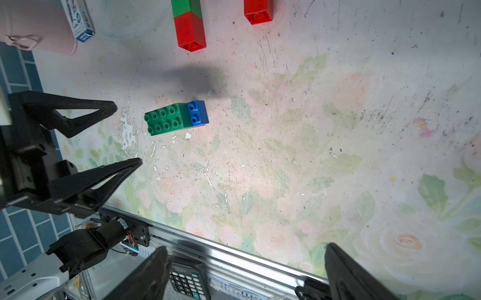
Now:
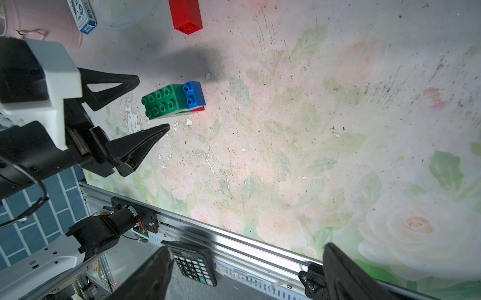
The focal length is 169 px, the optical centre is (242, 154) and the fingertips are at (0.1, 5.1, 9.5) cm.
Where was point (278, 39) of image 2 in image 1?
[280, 64]
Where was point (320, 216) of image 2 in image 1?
[317, 232]
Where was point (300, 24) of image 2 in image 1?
[302, 52]
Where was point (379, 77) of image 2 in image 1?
[373, 105]
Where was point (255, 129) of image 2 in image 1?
[255, 146]
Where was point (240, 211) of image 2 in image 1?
[238, 225]
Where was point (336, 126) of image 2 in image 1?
[333, 147]
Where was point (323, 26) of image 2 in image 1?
[323, 55]
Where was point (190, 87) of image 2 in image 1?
[195, 106]
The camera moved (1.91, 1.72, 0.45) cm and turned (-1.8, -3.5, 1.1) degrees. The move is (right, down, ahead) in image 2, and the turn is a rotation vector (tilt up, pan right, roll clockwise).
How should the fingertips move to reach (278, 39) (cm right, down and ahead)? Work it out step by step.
Same point in image 1: (280, 64)
Lens distortion: small, but non-square pixels can throw off triangulation
Depth ≈ 24.2 cm
Right of the camera ≈ 5.1 cm
Down from the camera ≈ -15.4 cm
Offset = (right, down, depth) - fingertips = (5.1, -15.4, 24.2) - (0.1, 5.1, 9.5) = (5.0, -20.5, 14.7) cm
Is that point where the fingertips would close? no
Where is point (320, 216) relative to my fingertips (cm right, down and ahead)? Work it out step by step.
Same point in image 1: (317, 232)
Lens distortion: small
Corrected for the turn = (317, 232) rotated by (1.8, 3.5, -1.1) degrees = (330, 226)
Disparity in x = 330 - 320 = 10 px
Pixels from centre = 330 - 242 = 88 px
Depth = (focal length * move right - pixels from centre * move ahead) / disparity = (169 * 1.91 - 88 * 0.45) / 10 = (322.79 - 39.6) / 10 = 283.19 / 10 = 28.3 cm
Right of the camera ≈ 13.0 cm
Down from the camera ≈ 9.6 cm
Offset = (right, down, depth) - fingertips = (13.0, 9.6, 28.3) - (0.1, 5.1, 9.5) = (12.9, 4.5, 18.8) cm
Is that point where the fingertips would close? no
